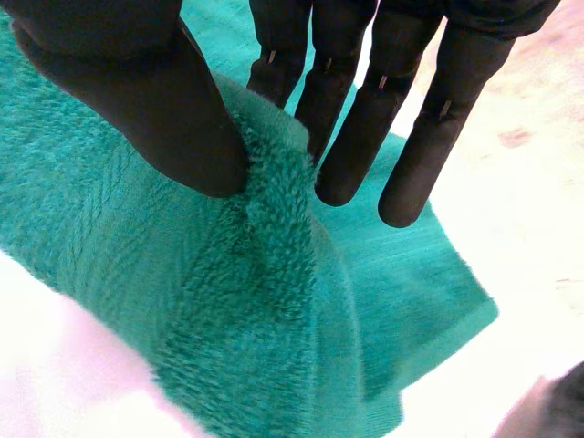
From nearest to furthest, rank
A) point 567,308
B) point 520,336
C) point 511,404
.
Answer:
point 511,404 < point 520,336 < point 567,308

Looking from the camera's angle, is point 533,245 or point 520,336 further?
point 533,245

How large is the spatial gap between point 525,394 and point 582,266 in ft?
0.856

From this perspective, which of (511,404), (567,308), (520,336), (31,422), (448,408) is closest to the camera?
(31,422)

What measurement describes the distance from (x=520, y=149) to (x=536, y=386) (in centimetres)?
31.2

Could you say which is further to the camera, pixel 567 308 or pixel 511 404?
pixel 567 308

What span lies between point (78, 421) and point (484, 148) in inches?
21.53

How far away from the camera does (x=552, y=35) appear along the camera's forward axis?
1.443 feet

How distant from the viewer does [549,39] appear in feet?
1.452

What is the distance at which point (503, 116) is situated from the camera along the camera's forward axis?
0.485 metres

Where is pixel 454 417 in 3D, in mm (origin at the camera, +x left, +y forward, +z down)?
(-97, 209, 118)

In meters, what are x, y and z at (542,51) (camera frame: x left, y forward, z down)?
(-0.320, 0.449, -0.207)

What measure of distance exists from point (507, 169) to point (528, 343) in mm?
254

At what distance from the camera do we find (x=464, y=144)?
52.2cm

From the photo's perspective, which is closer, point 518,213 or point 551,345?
point 551,345

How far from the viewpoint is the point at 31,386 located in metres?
0.104

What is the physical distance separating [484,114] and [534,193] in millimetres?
128

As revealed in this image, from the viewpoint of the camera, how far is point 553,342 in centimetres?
37.3

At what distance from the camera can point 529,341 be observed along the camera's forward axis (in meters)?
0.333

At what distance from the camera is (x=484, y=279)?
341mm

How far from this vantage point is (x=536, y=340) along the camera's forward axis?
13.55 inches

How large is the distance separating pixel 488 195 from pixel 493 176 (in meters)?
0.028

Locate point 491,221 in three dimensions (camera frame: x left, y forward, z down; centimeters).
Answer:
(-26.2, 46.2, 0.7)
